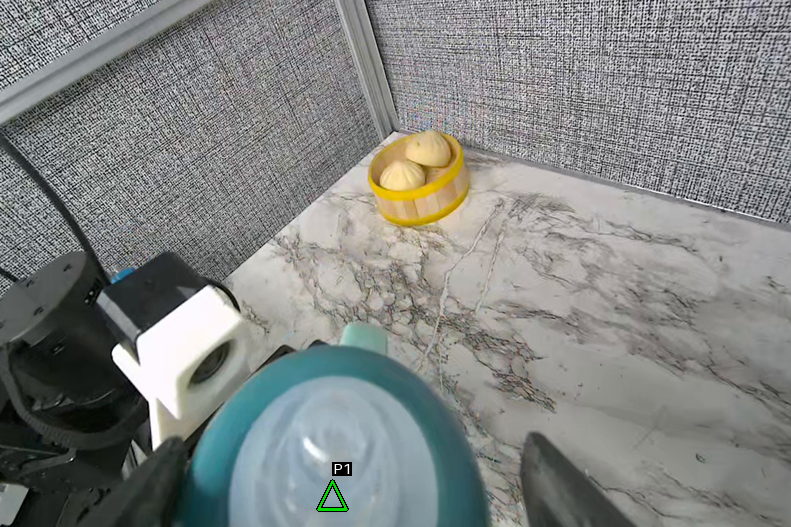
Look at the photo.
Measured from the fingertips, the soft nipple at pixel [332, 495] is 2.0 centimetres away.
